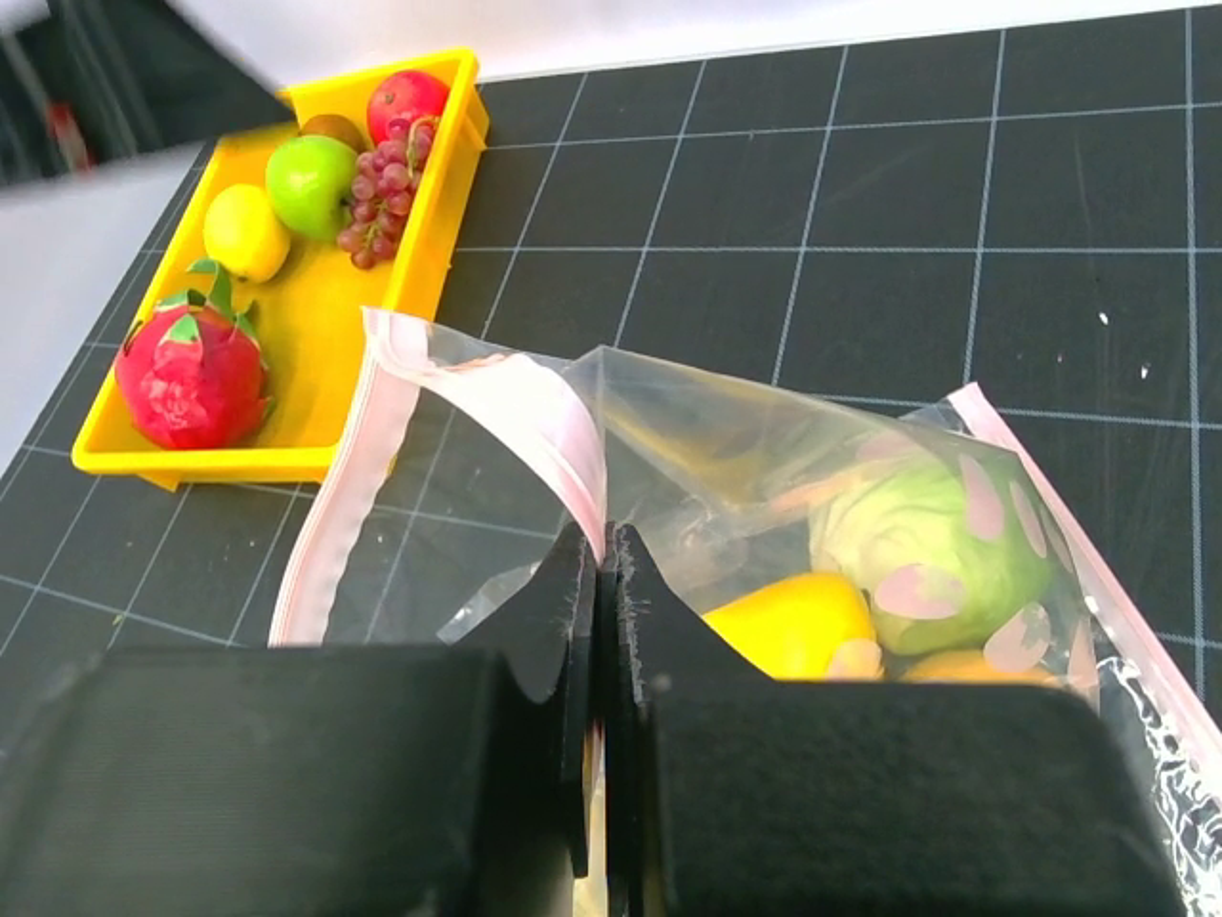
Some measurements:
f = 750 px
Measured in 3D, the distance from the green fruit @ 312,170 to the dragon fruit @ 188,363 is 0.19 meters.
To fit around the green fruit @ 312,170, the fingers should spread 0.07 meters.
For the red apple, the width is 0.07 meters.
